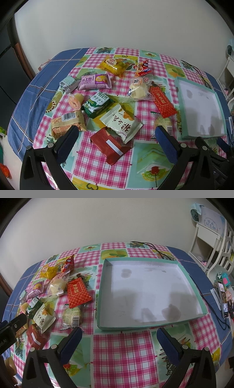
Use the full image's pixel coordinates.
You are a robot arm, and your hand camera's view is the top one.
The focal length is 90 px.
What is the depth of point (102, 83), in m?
0.26
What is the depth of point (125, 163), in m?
0.16
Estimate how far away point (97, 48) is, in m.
0.46
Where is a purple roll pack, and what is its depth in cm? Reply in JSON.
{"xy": [95, 82], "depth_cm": 26.2}
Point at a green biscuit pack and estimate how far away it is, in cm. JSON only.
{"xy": [96, 105], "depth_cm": 22.4}
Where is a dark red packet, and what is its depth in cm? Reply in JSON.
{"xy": [109, 144], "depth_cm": 16.8}
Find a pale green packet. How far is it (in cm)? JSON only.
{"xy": [121, 124], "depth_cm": 20.1}
